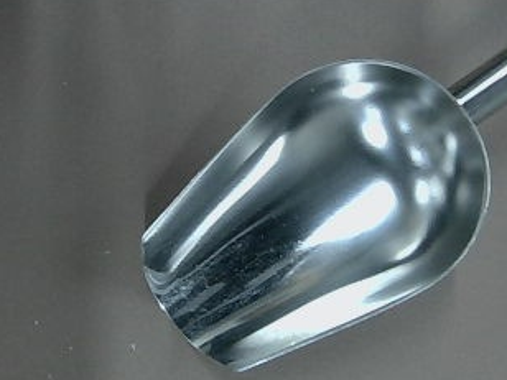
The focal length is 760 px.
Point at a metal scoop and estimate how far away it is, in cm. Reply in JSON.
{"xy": [344, 199], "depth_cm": 31.7}
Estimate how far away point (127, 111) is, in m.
0.338
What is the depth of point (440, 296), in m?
0.336
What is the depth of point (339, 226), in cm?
31.7
